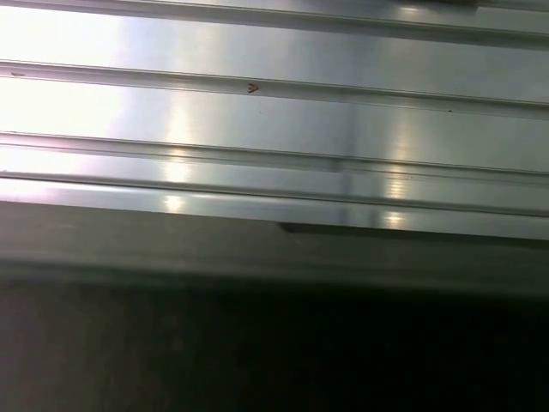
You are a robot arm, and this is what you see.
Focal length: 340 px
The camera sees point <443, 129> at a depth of 197 millimeters.
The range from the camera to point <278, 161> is 207 millimeters.
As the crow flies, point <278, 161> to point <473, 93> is 118 millimeters.
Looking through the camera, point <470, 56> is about 191 millimeters away.
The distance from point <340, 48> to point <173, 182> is 125 millimeters.
